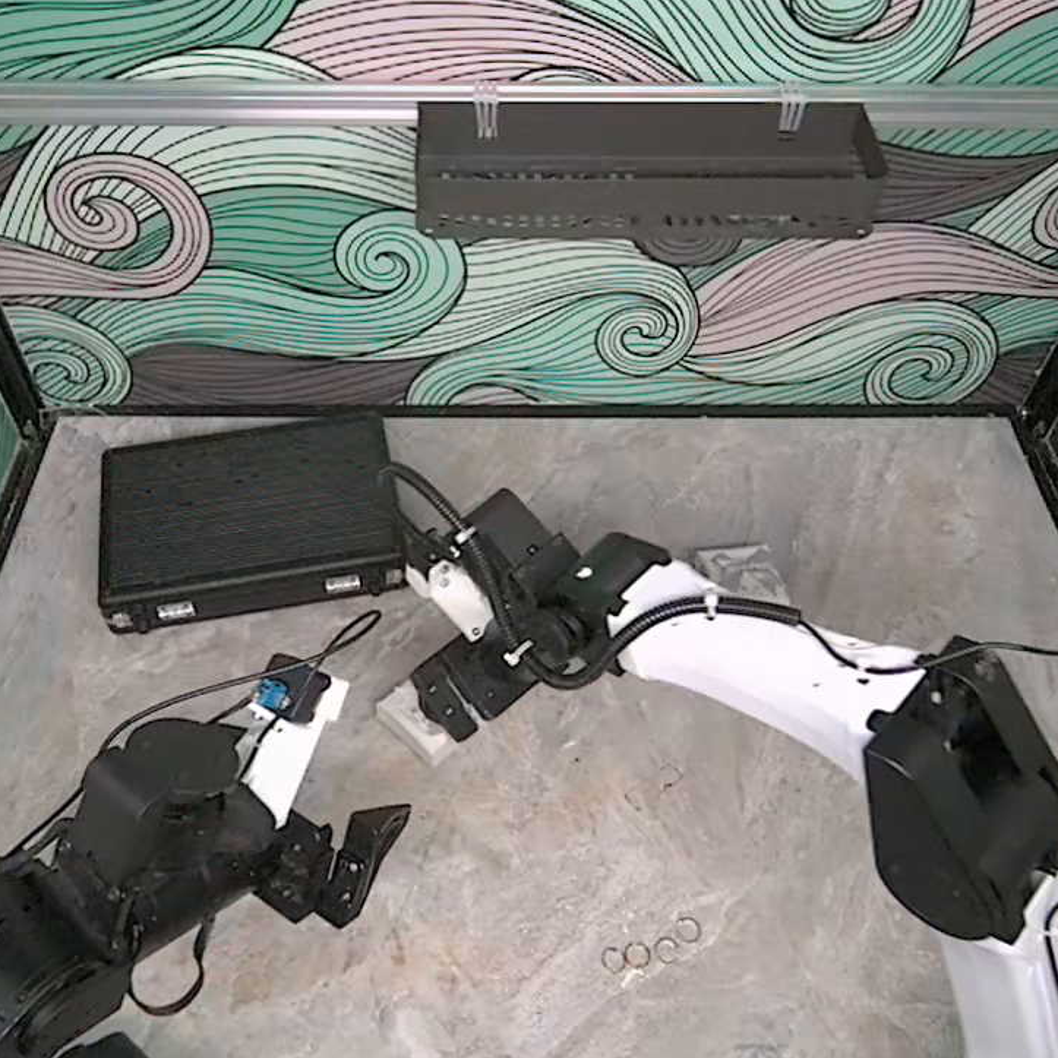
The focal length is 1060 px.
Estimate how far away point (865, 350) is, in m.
1.225
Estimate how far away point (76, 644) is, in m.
1.038
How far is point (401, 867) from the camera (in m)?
0.899
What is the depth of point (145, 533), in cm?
104.9
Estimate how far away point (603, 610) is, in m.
0.641
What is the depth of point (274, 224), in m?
1.098
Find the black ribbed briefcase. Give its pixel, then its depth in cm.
(193, 531), 105.0 cm
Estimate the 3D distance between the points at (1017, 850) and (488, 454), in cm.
76.3
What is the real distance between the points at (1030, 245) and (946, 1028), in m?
0.771
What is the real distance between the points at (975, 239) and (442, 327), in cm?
57.4
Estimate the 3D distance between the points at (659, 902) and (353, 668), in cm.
34.8
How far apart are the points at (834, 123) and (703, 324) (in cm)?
28.6
